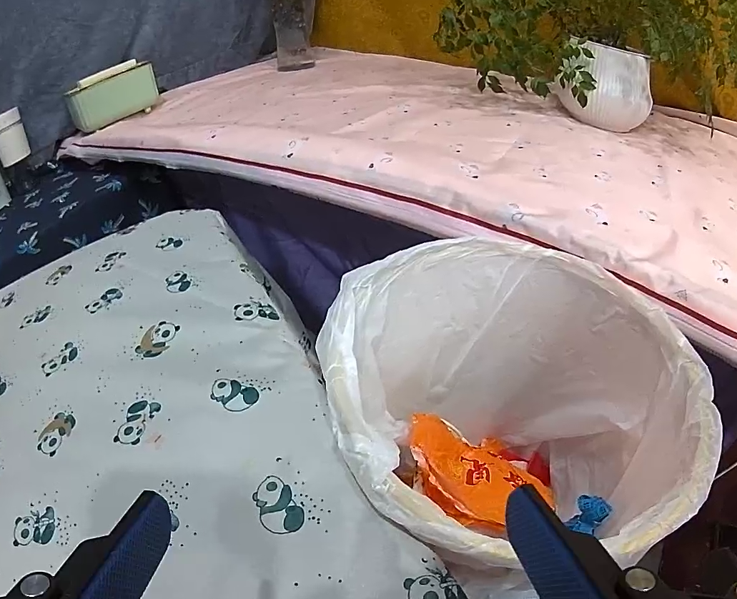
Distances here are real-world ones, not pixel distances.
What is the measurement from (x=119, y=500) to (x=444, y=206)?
1.082ft

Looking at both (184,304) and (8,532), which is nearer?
(8,532)

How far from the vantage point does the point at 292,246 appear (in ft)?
2.49

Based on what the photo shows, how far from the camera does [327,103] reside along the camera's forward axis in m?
0.67

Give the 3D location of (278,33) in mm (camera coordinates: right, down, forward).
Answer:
(-211, -692, 963)

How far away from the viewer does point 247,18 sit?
1023 millimetres

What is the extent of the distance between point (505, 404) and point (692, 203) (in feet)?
1.06

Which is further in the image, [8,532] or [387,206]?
[387,206]

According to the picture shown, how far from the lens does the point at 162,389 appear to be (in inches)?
10.10

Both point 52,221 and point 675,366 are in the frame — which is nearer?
point 675,366

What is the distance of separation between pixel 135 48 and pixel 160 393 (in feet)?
3.33

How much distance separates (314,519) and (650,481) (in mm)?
221

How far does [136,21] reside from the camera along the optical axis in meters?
0.81

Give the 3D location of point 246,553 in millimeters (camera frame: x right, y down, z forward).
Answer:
(-56, 118, 175)

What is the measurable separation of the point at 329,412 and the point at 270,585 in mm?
102

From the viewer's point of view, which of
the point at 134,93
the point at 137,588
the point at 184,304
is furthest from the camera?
the point at 134,93

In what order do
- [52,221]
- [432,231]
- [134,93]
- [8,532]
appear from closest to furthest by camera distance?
[8,532] < [432,231] < [52,221] < [134,93]

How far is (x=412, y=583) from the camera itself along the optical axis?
163 millimetres

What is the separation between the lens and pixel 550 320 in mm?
355

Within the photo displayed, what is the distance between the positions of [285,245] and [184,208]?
0.25 meters

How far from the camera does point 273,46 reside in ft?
3.76

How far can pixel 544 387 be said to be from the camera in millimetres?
392

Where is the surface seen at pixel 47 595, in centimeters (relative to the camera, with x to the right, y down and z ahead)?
(-5.8, 5.2, 5.0)
